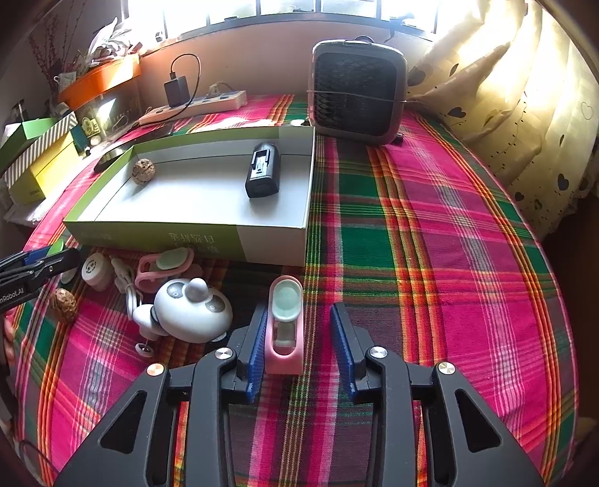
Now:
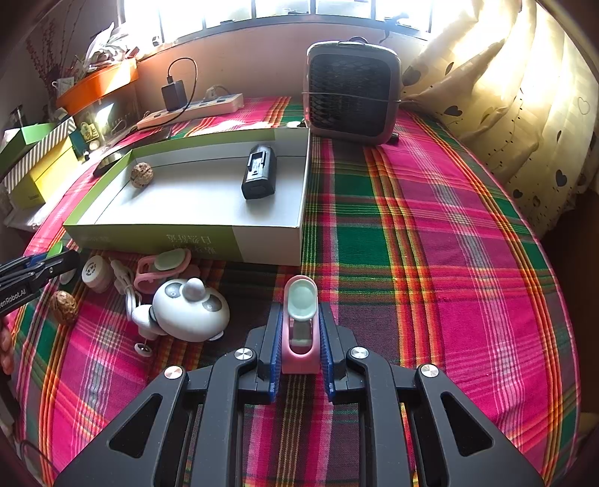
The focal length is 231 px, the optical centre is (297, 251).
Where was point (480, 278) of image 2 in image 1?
[483, 282]
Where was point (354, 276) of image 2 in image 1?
[358, 278]
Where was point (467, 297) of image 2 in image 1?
[470, 300]
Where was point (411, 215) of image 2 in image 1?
[415, 217]
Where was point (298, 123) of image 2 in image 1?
[302, 121]
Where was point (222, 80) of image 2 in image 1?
[225, 77]
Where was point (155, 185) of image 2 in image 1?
[157, 181]
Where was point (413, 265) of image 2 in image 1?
[417, 268]
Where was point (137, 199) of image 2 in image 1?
[139, 195]
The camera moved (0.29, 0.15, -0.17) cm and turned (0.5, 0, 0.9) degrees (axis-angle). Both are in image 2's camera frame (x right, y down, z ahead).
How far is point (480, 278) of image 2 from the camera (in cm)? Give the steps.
Same point in image 1: (483, 282)
Lens distortion: too large to triangulate
Depth ≈ 13.7 cm
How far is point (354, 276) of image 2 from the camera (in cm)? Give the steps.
Same point in image 1: (358, 278)
Lens distortion: small
With the camera's turn undone = (358, 278) rotated by (-0.5, 0, -0.9) degrees = (358, 279)
Parallax in x = 358 - 354 = 4 px, too small to triangulate
Depth ≈ 14.5 cm
